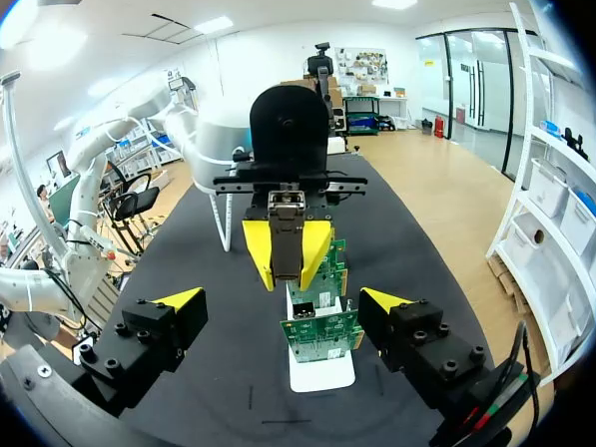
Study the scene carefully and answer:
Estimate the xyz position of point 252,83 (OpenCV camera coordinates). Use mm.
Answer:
(-856, -2674, 3314)

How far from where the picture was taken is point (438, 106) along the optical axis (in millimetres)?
3122

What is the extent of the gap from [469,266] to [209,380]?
1.536 m

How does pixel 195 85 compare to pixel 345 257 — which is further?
pixel 195 85

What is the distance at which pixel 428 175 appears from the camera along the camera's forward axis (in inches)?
81.67

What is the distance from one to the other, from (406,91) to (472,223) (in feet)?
11.657

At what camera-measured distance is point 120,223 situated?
1312 millimetres

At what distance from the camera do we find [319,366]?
21.7 cm

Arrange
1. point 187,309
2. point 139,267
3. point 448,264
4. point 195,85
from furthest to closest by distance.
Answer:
point 195,85
point 448,264
point 139,267
point 187,309

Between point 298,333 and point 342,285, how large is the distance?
0.105m

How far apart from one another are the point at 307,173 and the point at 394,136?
12.934ft

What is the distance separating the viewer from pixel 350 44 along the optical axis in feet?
9.567

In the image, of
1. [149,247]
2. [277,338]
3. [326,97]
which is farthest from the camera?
[326,97]

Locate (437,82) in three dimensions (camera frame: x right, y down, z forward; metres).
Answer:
(2.868, -2.823, 2.835)

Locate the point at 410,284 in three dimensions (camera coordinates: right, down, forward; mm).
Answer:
(183, 100, 297)

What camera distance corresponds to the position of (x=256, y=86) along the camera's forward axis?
11.009 feet

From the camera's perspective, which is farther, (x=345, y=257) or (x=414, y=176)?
(x=414, y=176)

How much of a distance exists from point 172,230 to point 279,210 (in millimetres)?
568

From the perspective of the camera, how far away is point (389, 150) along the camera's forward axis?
279.1cm

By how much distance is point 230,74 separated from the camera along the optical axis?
316.7 centimetres

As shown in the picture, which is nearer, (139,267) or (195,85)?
(139,267)

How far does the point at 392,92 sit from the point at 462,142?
1.754 m

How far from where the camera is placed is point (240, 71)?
10.351 ft
